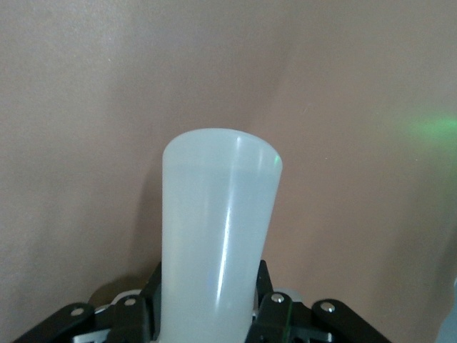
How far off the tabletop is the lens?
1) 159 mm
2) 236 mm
2)
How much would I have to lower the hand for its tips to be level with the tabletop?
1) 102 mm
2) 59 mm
1)
